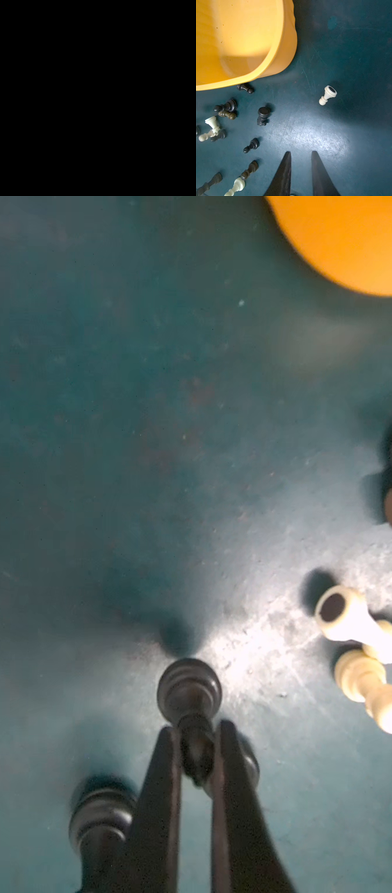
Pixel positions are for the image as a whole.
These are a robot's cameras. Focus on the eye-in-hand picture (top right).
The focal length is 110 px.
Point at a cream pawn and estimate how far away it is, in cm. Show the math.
Location: (327, 94)
Edge pixels: (323, 105), (332, 87)
Size in pixels = √((332 − 323)² + (105 − 87)²) = 20 px
True size ≈ 2.5 cm
Depth = focal length × true size ÷ size in pixels = 110 × 2.5 ÷ 20 = 13.8 cm
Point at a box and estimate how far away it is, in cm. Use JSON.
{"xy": [284, 51], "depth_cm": 10.8}
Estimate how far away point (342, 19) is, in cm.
13.4
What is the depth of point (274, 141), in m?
0.182
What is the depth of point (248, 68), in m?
0.178
